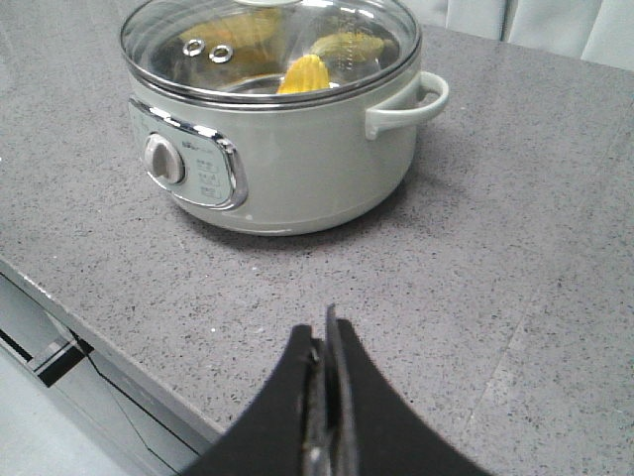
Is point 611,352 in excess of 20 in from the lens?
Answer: no
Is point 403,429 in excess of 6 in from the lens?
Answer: no
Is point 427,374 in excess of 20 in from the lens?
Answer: no
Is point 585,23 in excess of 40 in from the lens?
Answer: no
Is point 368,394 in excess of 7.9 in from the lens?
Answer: no
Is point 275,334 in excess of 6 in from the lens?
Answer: yes
